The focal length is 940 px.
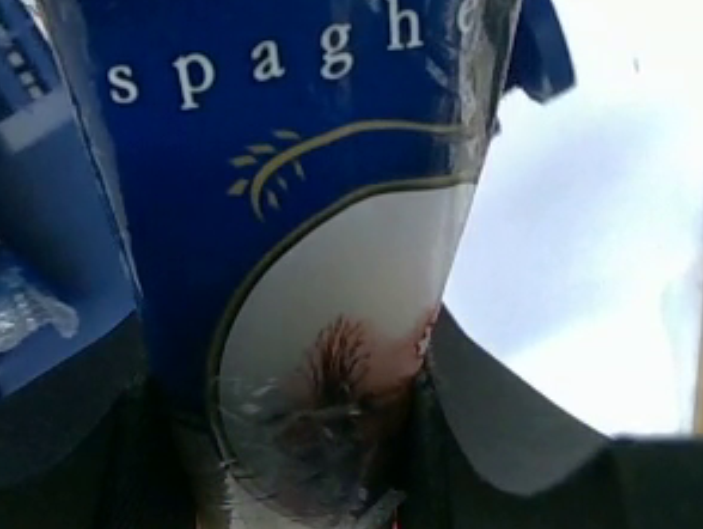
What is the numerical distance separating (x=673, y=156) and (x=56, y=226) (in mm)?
330

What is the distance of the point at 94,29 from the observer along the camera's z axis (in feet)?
0.223

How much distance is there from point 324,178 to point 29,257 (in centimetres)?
18.0

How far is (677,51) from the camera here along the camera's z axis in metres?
0.465

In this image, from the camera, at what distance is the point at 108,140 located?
0.248ft

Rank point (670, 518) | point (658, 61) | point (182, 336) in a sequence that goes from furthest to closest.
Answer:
point (658, 61), point (182, 336), point (670, 518)

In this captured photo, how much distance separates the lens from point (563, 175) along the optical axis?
0.466 meters

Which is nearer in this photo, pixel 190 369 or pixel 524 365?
pixel 190 369

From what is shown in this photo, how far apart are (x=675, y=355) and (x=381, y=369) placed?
15.99 inches

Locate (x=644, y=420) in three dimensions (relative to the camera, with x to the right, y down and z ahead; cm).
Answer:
(14.3, 7.5, 47.1)

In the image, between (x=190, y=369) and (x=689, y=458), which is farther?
(x=190, y=369)

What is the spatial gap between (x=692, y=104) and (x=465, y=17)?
1.406 feet

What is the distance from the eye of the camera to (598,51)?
18.23 inches

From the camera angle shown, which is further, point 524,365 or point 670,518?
point 524,365

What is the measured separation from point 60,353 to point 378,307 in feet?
0.549

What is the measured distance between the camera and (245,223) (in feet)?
0.263

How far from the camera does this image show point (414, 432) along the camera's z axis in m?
0.079

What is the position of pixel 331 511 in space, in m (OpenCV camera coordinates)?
(-0.002, 0.028, 0.112)

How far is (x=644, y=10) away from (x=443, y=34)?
0.428 meters

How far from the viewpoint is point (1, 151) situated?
24.2 centimetres

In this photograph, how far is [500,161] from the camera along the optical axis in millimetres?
464

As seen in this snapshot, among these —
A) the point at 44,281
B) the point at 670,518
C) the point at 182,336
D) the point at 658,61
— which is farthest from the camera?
the point at 658,61

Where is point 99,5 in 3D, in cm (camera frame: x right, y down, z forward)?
(-1.8, -1.9, 6.7)
